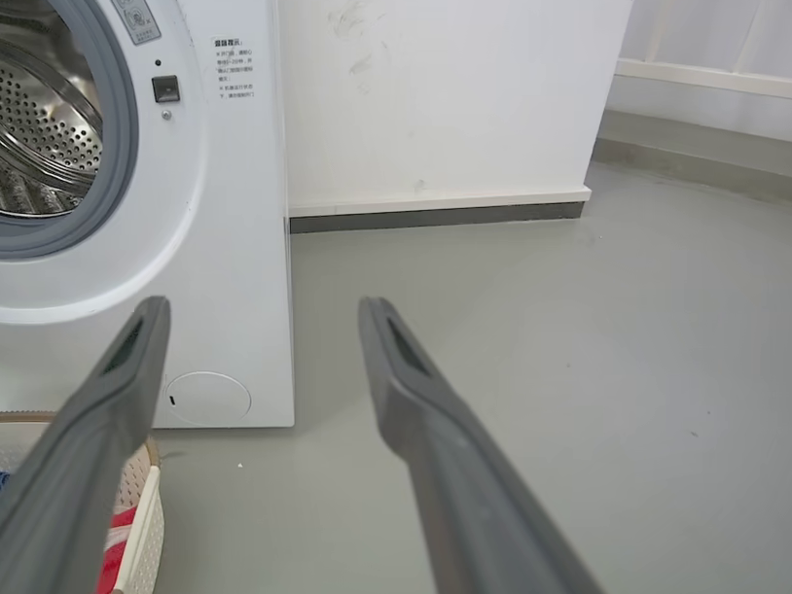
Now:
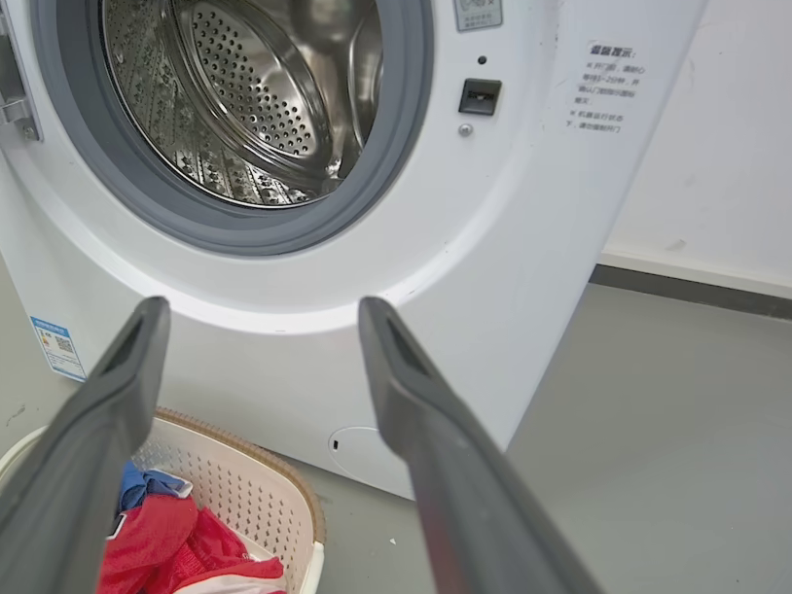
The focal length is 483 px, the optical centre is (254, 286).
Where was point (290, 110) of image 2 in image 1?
[80, 134]
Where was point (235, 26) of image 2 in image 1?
[9, 69]
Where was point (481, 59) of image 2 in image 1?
[157, 62]
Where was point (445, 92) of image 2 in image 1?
[143, 90]
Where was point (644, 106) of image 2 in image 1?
[262, 75]
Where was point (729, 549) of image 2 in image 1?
[489, 392]
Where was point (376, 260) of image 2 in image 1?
[143, 231]
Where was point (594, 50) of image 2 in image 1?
[216, 43]
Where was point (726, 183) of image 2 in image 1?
[439, 130]
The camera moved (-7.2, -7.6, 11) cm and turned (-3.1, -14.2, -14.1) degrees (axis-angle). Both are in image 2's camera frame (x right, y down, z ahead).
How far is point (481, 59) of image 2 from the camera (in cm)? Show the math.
Match in image 1: (157, 62)
Lens distortion: small
Without the rotation = (157, 62) rotated by (3.1, 14.2, 14.1) degrees = (338, 28)
Disparity in x = 338 - 481 = -143 px
Pixels from centre = 338 - 254 = 84 px
Depth = (focal length * move right - pixels from centre * move ahead) / disparity = (483 * (-7.2) - 84 * 11) / (-143) = (-3477.6 - 924) / (-143) = -4401.6 / (-143) = 30.8 cm
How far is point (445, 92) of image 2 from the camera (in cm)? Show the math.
Match in image 1: (143, 90)
Lens distortion: small
Without the rotation = (143, 90) rotated by (3.1, 14.2, 14.1) degrees = (317, 55)
Disparity in x = 317 - 445 = -128 px
Pixels from centre = 317 - 254 = 63 px
Depth = (focal length * move right - pixels from centre * move ahead) / disparity = (483 * (-7.2) - 63 * 11) / (-128) = (-3477.6 - 693) / (-128) = -4170.6 / (-128) = 32.6 cm
